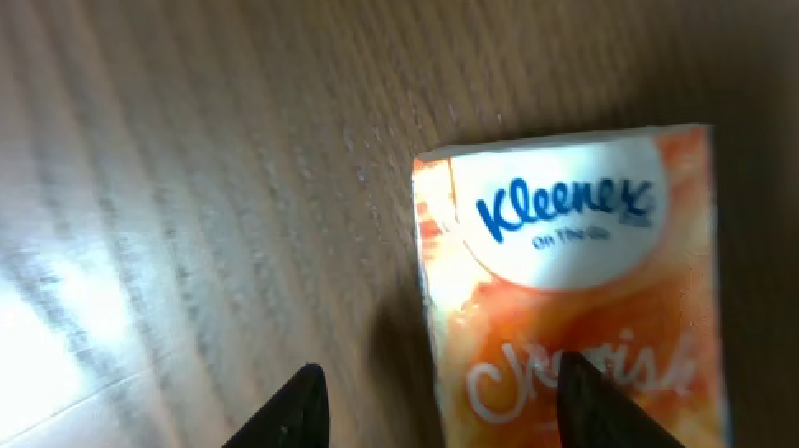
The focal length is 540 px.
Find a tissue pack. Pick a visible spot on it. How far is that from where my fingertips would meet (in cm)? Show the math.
Where the fingertips would meet: pixel (429, 406), depth ≈ 9.5 cm
Tissue pack: pixel (577, 295), depth ≈ 9.0 cm
Forward = object depth − fingertip depth = 9.0 − 9.5 = -0.5 cm
Right of the fingertips ≈ 2.5 cm
Down from the fingertips ≈ -2.0 cm
Distance = √(forward² + right² + down²) = √((-0.5)² + 2.5² + (-2.0)²) = 3.2 cm
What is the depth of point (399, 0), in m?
0.111
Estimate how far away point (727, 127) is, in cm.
12.3
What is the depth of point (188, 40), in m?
0.107
